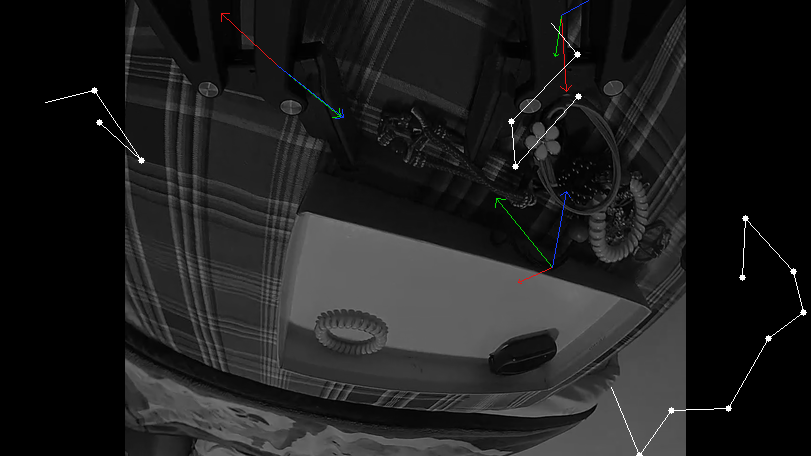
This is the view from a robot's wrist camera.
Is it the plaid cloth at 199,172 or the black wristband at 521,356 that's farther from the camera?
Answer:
the black wristband
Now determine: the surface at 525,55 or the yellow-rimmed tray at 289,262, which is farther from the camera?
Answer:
the yellow-rimmed tray at 289,262
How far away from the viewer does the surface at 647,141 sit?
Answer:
12.2 cm
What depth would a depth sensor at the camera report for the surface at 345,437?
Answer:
62.1 cm
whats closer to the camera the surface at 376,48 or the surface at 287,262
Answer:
the surface at 376,48
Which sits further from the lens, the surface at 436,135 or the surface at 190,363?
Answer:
the surface at 190,363
